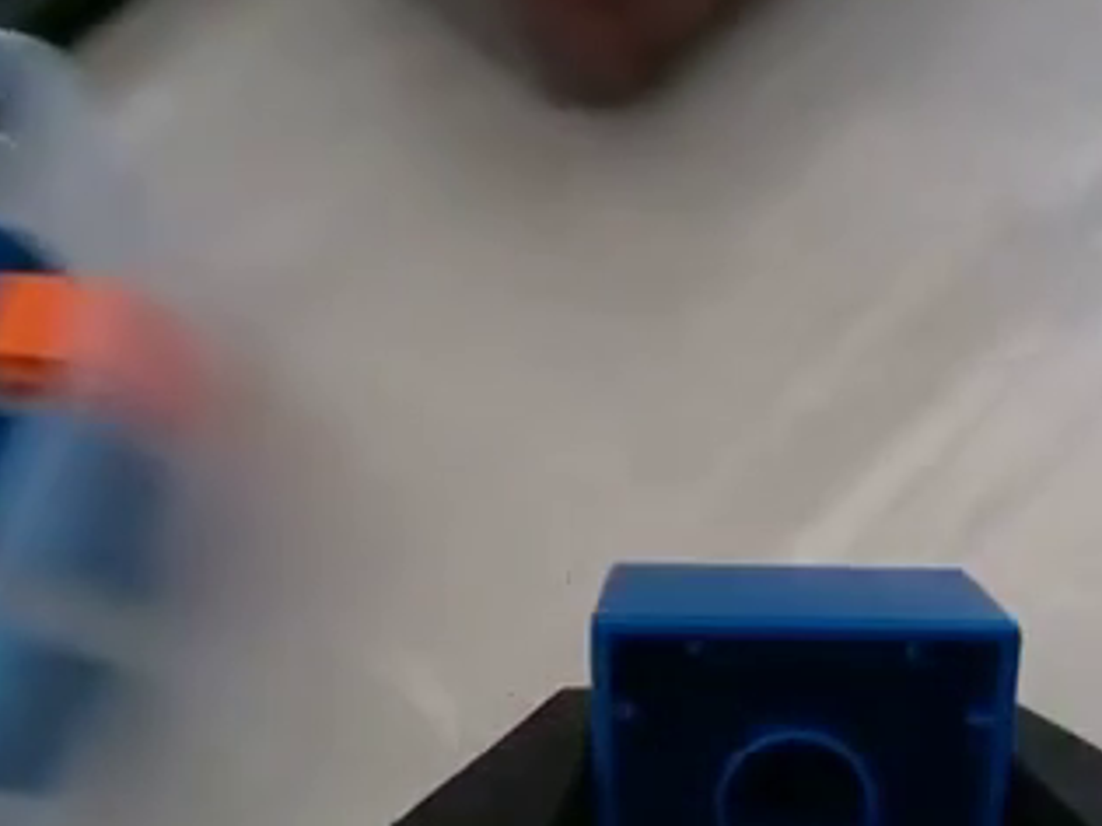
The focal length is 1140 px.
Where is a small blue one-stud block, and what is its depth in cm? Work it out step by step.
Pixel: (802, 684)
Opposite edges: (595, 777), (1000, 790)
Size in pixels = √((1000 − 595)² + (790 − 777)²) = 405 px
Real size ≈ 3.0 cm
Distance = focal length × real size / size in pixels = 1140 × 3.0 / 405 = 8.4 cm
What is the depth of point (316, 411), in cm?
25.8
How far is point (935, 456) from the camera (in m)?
0.234
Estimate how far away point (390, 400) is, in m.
0.256
